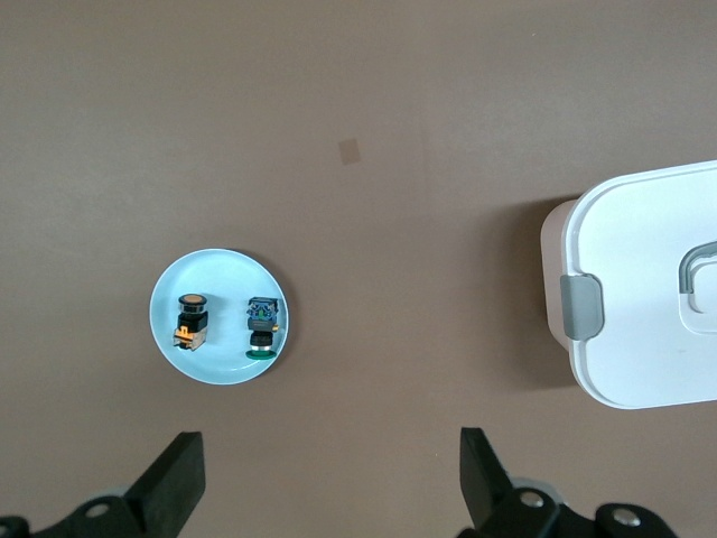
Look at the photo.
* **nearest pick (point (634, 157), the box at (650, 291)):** box at (650, 291)
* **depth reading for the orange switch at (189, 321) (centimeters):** 55.2
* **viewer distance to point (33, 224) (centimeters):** 57.3
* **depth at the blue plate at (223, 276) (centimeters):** 57.6
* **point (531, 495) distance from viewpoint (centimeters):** 10.4
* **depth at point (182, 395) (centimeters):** 60.7
